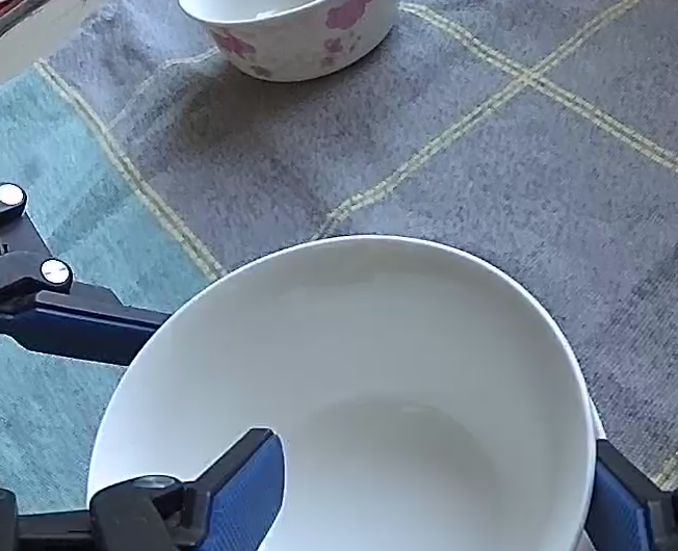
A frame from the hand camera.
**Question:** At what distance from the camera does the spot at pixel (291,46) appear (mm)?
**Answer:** It's roughly 319 mm from the lens.

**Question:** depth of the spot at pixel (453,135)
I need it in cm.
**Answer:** Roughly 31.3 cm.

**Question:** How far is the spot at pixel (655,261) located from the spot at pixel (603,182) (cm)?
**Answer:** That's roughly 4.1 cm.

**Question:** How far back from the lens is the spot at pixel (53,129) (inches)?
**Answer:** That's 15.5 in.

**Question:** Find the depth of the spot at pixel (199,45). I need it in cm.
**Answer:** About 40.4 cm from the camera.

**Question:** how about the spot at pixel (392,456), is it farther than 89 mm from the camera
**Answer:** yes

